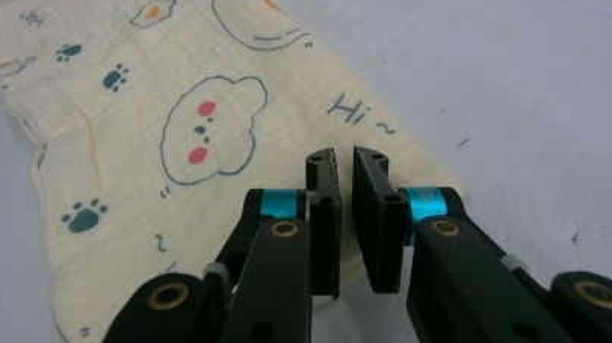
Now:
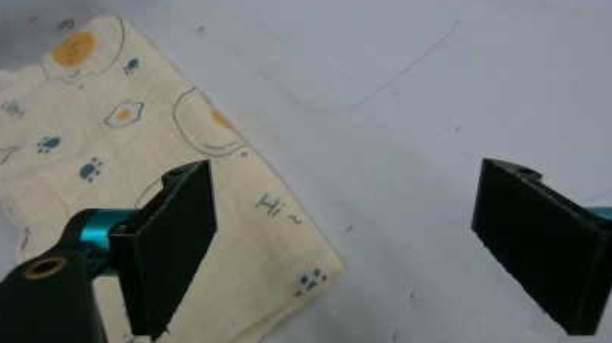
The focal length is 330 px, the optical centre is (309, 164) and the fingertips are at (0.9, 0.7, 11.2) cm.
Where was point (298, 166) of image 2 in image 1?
[382, 64]
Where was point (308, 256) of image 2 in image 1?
[411, 178]
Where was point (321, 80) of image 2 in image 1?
out of view
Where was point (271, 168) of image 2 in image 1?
[345, 63]
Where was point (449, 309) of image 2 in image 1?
out of view
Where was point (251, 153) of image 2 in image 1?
[318, 43]
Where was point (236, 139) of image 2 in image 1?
[296, 26]
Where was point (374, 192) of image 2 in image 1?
[499, 93]
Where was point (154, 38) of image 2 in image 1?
out of view
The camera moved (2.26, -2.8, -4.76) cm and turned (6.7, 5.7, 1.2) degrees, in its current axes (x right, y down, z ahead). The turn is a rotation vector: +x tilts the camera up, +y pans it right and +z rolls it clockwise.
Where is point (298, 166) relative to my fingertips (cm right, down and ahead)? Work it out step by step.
Match in image 1: (382, 64)
Lens distortion: small
With the camera's turn undone = (382, 64) rotated by (-6.7, -5.7, -1.2) degrees = (345, 105)
Disparity in y = 105 - 166 = -61 px
Pixels from centre = 105 - 164 = -59 px
Depth = (focal length * move down - pixels from centre * move ahead) / disparity = (330 * (-2.8) - (-59) * (-4.76)) / (-61) = (-924 - 280.84) / (-61) = -1204.84 / (-61) = 19.8 cm
Right of the camera = (x - centre x) * depth / focal length = (298 - 309) * 19.8 / 330 = -0.7 cm
Down from the camera = (y - centre y) * depth / focal length = (166 - 164) * 19.8 / 330 = 0.1 cm
Offset = (right, down, depth) - fingertips = (-0.7, 0.1, 19.8) - (0.9, 0.7, 11.2) = (-1.6, -0.6, 8.6) cm
Would closing now pinch that exact spot? no
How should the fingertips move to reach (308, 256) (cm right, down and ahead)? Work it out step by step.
Match in image 1: (411, 178)
Lens distortion: small
With the camera's turn undone = (411, 178) rotated by (-6.7, -5.7, -1.2) degrees = (378, 214)
Disparity in x = 378 - 308 = 70 px
Pixels from centre = 378 - 309 = 69 px
Depth = (focal length * move right - pixels from centre * move ahead) / disparity = (330 * 2.26 - 69 * (-4.76)) / 70 = (745.8 - (-328.44)) / 70 = 1074.24 / 70 = 15.3 cm
Right of the camera = (x - centre x) * depth / focal length = (308 - 309) * 15.3 / 330 = 0.0 cm
Down from the camera = (y - centre y) * depth / focal length = (256 - 164) * 15.3 / 330 = 4.3 cm
Offset = (right, down, depth) - fingertips = (0.0, 4.3, 15.3) - (0.9, 0.7, 11.2) = (-0.9, 3.6, 4.1) cm
Would closing now pinch that exact spot? no
